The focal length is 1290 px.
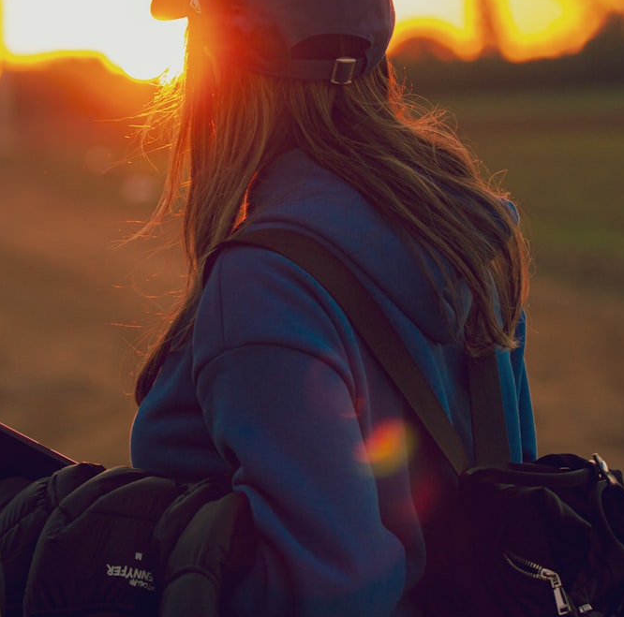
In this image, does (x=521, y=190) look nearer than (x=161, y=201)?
No

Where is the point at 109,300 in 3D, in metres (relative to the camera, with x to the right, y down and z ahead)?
(-1.93, -0.08, 12.40)

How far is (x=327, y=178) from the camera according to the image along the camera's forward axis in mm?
1643

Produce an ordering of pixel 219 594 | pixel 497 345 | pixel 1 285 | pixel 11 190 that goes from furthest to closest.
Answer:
pixel 11 190 > pixel 1 285 > pixel 497 345 > pixel 219 594

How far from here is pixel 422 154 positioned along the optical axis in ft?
5.74

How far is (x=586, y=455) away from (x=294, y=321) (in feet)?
16.7

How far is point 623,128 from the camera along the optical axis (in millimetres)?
34809

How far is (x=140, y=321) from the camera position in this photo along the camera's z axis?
10095 mm

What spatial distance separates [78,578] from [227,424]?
268 millimetres

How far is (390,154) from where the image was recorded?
1.71 metres

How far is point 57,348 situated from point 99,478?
8.77m

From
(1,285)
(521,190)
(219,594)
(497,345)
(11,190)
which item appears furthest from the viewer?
(11,190)

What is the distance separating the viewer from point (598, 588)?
1591 millimetres

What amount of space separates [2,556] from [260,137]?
62 cm

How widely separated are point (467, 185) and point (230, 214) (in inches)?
12.9

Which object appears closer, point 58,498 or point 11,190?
point 58,498

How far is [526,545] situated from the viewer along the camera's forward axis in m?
1.57

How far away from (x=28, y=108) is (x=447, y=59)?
25.4 meters

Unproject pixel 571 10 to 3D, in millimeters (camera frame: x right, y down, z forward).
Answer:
(14264, -16409, 70152)

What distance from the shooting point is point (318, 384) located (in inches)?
57.5

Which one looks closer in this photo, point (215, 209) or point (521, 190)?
point (215, 209)

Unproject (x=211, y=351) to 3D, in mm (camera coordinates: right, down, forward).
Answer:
(-115, 49, 1488)

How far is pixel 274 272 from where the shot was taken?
1486mm
